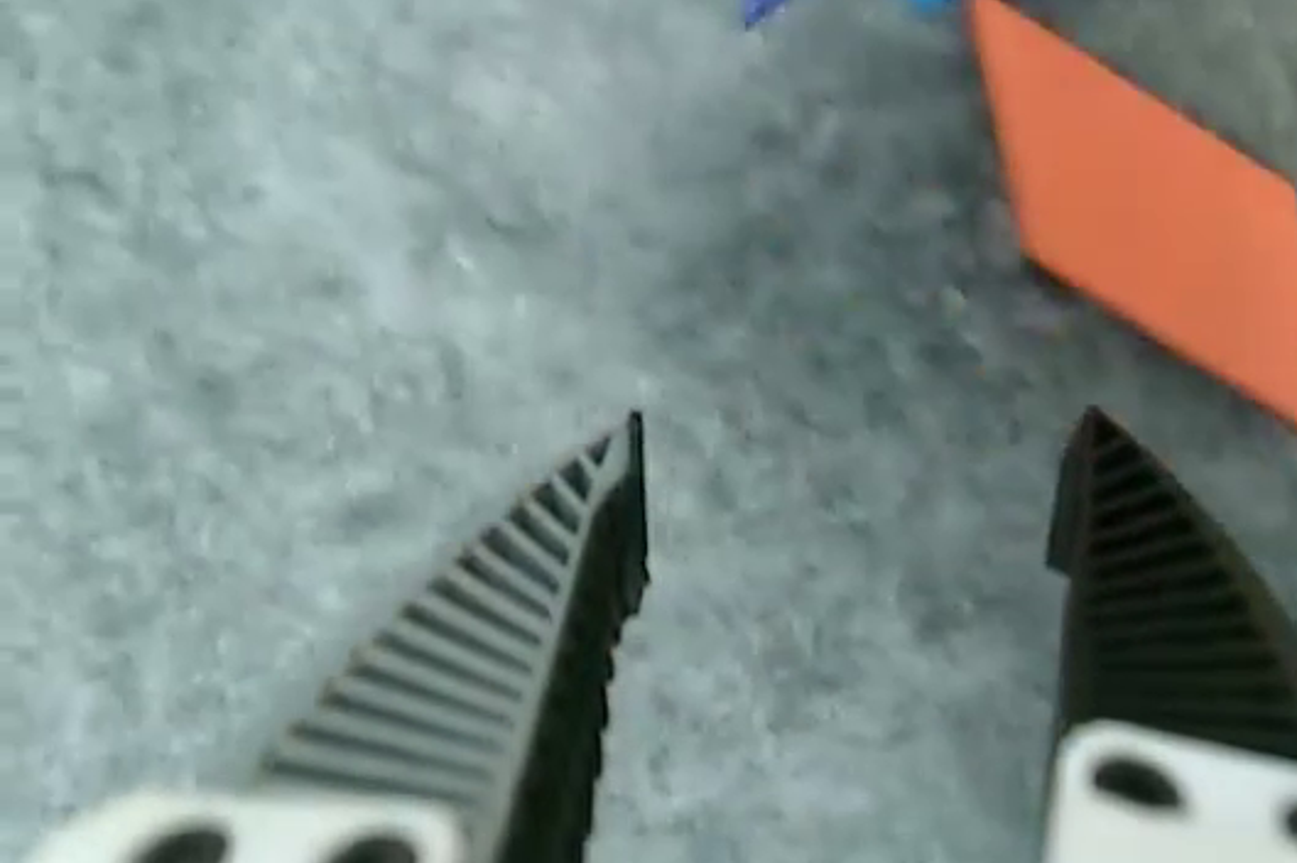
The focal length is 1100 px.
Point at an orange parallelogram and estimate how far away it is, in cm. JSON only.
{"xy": [1136, 202], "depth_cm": 14.3}
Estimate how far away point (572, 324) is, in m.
0.155
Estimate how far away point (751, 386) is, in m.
0.155
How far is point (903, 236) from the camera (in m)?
0.153
